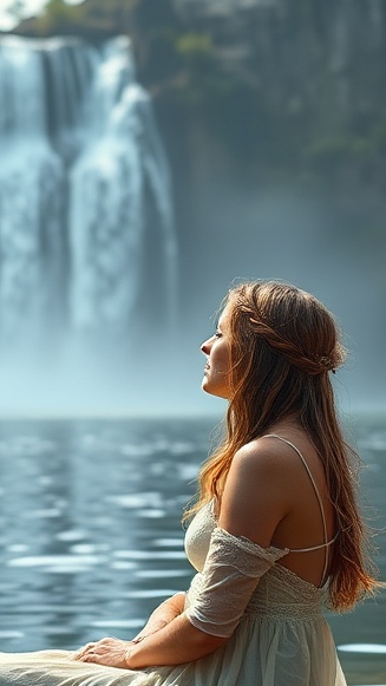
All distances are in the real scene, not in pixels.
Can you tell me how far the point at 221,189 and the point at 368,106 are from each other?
6703mm

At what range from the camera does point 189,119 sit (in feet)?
219

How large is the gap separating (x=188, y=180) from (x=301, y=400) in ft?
205

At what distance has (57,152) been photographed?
6035 centimetres

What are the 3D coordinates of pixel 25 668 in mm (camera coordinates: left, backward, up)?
(450, -4733, -874)

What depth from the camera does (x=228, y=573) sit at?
184 inches

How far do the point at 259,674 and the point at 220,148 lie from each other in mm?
64160

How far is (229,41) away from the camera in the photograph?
68.6 m

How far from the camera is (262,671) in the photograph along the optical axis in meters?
4.78

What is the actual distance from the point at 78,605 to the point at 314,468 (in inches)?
269

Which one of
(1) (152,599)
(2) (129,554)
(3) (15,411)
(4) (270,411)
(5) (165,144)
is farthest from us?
(5) (165,144)

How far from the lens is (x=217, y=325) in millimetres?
4896

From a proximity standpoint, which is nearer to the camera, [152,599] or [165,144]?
[152,599]

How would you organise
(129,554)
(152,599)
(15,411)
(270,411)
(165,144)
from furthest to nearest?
(165,144) > (15,411) > (129,554) > (152,599) > (270,411)

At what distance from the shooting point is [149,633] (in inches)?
200

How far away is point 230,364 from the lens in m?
4.82

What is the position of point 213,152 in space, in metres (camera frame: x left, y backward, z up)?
(-0.74, -68.26, 7.14)

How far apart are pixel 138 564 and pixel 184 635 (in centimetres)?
904

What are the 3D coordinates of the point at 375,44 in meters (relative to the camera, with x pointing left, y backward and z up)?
(-6.98, -69.94, 11.38)

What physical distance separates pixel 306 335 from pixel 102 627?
5763 mm

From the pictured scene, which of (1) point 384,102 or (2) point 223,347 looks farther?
(1) point 384,102

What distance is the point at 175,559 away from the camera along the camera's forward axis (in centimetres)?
1427
